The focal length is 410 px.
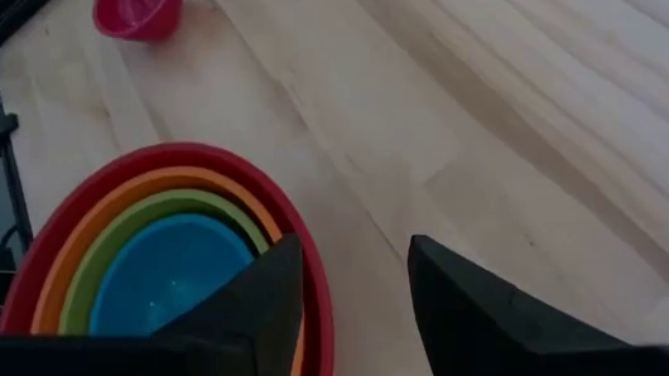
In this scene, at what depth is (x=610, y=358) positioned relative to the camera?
0.043 metres

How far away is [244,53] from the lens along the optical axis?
1.419 ft

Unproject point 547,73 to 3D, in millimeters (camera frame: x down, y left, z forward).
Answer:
(-89, -165, 324)

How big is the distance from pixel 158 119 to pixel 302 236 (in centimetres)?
29.5

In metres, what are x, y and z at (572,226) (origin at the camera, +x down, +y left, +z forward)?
(0.026, -0.163, 0.290)

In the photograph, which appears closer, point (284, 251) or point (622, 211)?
point (284, 251)

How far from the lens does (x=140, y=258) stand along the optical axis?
1.030ft

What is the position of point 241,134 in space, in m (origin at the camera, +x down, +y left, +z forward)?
(-0.053, 0.092, 0.403)

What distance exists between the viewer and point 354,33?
39.4cm

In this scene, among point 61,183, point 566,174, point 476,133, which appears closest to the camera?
point 566,174

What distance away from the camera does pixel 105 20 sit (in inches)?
18.19

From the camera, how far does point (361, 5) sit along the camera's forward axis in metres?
0.400

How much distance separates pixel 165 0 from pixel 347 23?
20.2cm

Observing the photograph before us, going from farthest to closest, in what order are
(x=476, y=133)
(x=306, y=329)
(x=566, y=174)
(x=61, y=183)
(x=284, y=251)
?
(x=61, y=183) → (x=476, y=133) → (x=566, y=174) → (x=306, y=329) → (x=284, y=251)

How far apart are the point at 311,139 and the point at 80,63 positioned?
0.367m

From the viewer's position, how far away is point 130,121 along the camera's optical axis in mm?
460

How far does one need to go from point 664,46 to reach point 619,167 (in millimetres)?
98

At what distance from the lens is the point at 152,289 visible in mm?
317

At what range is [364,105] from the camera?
0.368 meters

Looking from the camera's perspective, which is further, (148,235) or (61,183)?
(61,183)

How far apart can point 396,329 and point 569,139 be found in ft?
0.617

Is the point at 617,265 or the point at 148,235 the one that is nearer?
the point at 617,265

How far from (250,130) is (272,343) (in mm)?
352
